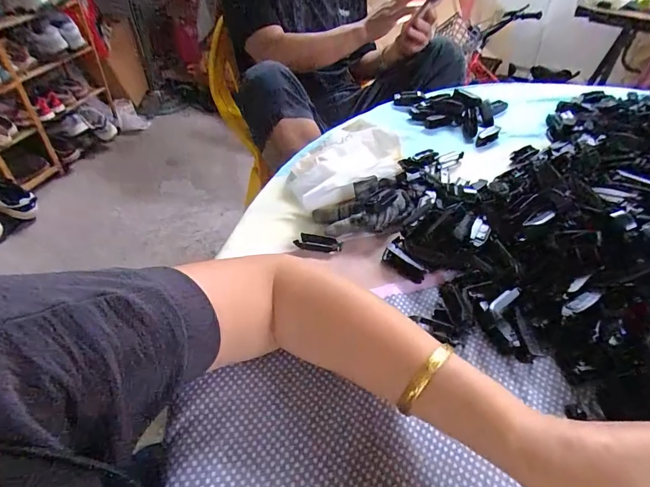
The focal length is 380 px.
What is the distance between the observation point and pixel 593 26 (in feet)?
5.566

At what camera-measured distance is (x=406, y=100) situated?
2.205 feet

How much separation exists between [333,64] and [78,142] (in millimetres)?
1798

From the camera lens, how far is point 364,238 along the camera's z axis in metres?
0.428

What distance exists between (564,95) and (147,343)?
808 mm

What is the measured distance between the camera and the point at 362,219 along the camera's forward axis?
1.356ft

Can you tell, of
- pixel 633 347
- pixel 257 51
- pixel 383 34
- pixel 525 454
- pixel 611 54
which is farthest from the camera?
pixel 611 54

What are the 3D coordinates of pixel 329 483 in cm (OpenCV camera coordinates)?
(0.3, 16.5, 25.9)

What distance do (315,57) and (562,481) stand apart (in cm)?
104.5

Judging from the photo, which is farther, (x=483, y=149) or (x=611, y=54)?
(x=611, y=54)

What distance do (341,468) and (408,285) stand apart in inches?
7.06

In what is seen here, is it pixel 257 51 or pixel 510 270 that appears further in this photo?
pixel 257 51

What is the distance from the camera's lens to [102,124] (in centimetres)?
222.4

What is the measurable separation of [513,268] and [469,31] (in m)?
1.973

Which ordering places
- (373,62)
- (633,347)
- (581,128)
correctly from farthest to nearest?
(373,62) > (581,128) > (633,347)

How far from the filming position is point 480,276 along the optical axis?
371 mm

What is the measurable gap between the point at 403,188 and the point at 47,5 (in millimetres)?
2428

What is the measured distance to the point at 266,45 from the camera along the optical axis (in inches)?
40.19

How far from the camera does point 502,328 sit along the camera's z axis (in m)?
0.337

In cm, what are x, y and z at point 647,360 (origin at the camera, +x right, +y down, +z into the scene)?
(24.9, 9.0, 29.7)

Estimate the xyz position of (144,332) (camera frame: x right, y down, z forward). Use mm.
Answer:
(-108, 53, 224)

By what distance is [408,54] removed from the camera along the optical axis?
3.372ft

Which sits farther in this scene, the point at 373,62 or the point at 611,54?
the point at 611,54
